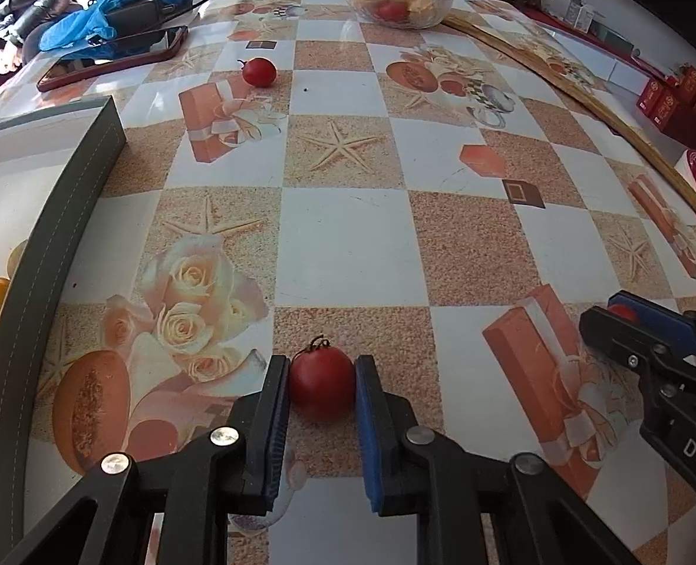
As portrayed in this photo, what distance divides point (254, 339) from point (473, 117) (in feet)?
0.681

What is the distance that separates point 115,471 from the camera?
5.8 centimetres

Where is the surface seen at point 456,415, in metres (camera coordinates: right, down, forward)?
(0.041, 0.049, 0.125)

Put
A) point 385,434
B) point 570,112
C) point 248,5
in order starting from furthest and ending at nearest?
point 248,5
point 570,112
point 385,434

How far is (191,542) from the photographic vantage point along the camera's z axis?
4.5 centimetres

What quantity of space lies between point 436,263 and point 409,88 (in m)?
0.156

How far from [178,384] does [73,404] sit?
0.049m

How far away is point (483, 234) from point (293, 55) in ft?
0.691

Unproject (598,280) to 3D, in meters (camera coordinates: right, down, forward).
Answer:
(0.140, -0.001, 0.167)

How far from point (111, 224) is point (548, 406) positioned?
0.221 meters

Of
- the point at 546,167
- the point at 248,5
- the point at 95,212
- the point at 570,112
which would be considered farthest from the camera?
the point at 248,5

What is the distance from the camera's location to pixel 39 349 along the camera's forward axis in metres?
0.112

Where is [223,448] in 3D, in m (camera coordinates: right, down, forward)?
(-0.027, 0.037, 0.071)

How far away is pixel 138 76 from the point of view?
0.230 meters

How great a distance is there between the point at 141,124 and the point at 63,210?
0.099 metres

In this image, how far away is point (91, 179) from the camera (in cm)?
15.1

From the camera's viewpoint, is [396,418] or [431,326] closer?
[396,418]

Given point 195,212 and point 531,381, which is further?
point 195,212

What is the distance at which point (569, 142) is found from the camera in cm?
23.2

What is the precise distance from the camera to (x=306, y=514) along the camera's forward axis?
0.337ft

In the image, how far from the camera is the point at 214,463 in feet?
0.219

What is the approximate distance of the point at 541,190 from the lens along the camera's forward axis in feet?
0.641

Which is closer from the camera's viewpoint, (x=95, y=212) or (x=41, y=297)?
(x=41, y=297)
